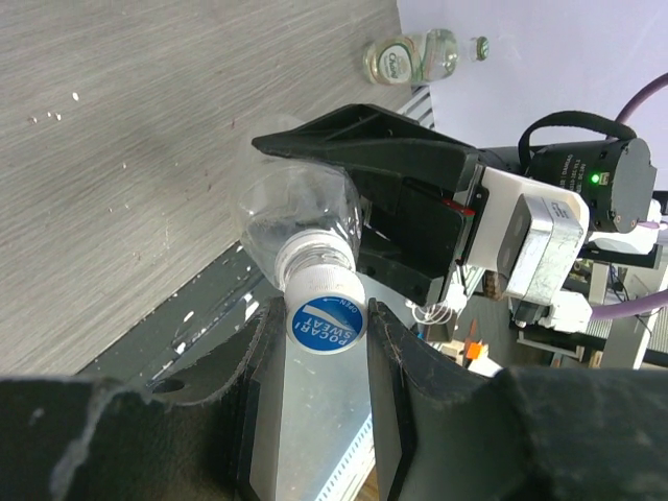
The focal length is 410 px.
The spot at pixel 232,413 — depth, in centimeters?
I'd estimate 6 centimeters.
Relative to the camera, is the spot at pixel 296,204 farther off than the spot at pixel 409,450? Write 1 for yes and 0 for no.
1
Which one is closer to the lens, the spot at pixel 576,81 or the spot at pixel 505,413, in this image?
Pretty sure it's the spot at pixel 505,413.
Is the spot at pixel 123,149 less than 60 centimeters out from the lens? Write 1 for yes and 0 for no.
1
Q: distance between the spot at pixel 505,413 and the spot at pixel 123,149, in centimeters?
Somewhere around 38 centimeters.
